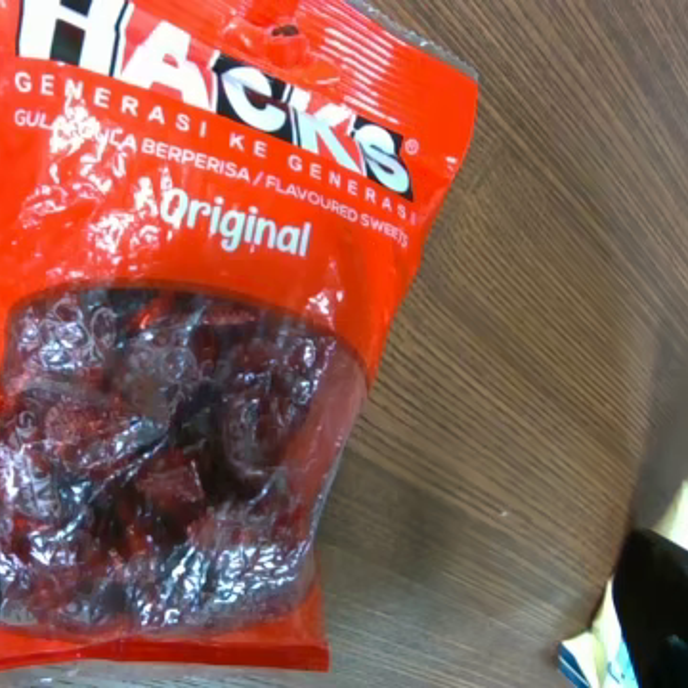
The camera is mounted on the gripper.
1. To centre the packet at pixel [226, 136] in the frame, would a right or left pan of the camera help?
A: left
B: right
A
2. Swinging the camera left or right would put the packet at pixel [226, 136] closer to the centre of view. Which is it?
A: left
B: right
A
